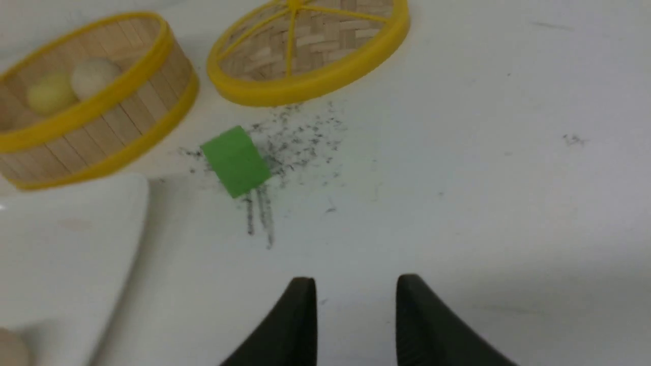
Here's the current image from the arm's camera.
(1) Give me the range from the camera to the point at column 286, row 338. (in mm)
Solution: 84 millimetres
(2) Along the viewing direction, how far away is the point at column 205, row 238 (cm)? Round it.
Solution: 33 centimetres
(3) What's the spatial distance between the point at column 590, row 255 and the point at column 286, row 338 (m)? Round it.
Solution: 0.20 metres
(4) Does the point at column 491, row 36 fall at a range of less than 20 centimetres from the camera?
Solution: no
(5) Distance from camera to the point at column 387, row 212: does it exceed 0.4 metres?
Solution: no
